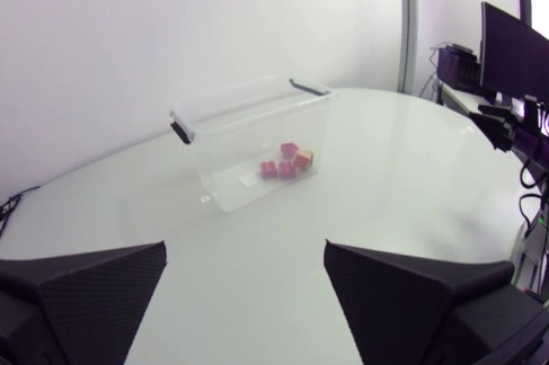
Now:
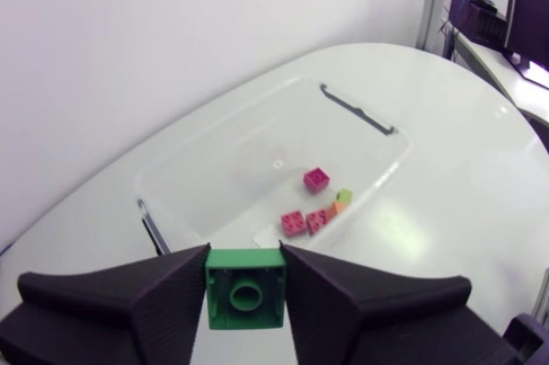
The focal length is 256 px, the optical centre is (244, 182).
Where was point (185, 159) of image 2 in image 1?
[203, 103]
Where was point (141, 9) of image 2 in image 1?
[189, 38]
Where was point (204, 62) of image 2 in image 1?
[225, 85]
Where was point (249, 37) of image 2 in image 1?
[259, 73]
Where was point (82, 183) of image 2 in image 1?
[118, 152]
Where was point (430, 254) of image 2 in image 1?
[380, 197]
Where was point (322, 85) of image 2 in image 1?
[291, 79]
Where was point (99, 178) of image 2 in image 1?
[133, 149]
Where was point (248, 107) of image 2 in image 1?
[243, 85]
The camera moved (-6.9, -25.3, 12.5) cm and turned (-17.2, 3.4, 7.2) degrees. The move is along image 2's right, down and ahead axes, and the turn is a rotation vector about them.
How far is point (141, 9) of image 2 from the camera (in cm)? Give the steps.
Same point in image 1: (189, 38)
Lens distortion: too large to triangulate
Depth ≈ 36.6 cm
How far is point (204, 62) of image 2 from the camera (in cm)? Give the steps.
Same point in image 1: (225, 85)
Lens distortion: too large to triangulate
Depth ≈ 53.5 cm
